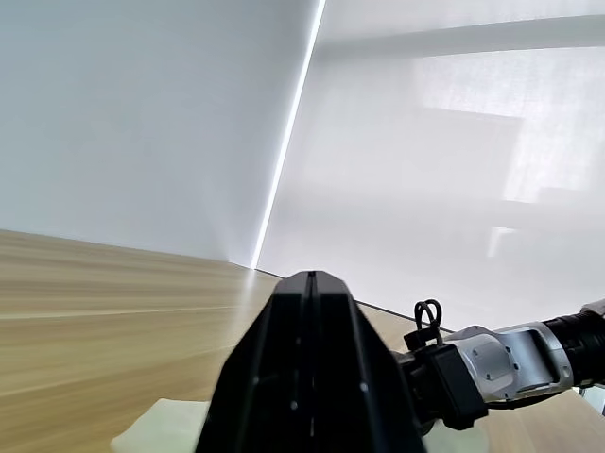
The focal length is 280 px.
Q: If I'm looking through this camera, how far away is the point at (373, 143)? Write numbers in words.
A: Eighty-nine centimetres.
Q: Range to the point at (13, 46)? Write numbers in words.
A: Forty-four centimetres.
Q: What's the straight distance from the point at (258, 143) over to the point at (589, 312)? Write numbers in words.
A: Eighty-eight centimetres.
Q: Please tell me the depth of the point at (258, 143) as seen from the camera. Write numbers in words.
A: Ninety-three centimetres.
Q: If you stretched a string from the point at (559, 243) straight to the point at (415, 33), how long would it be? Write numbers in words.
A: Seventy-one centimetres.
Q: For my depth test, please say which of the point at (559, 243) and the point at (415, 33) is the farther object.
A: The point at (415, 33).
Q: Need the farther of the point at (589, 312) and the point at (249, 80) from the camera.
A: The point at (249, 80).
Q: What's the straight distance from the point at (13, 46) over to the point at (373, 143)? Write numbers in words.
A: Eighty-one centimetres.
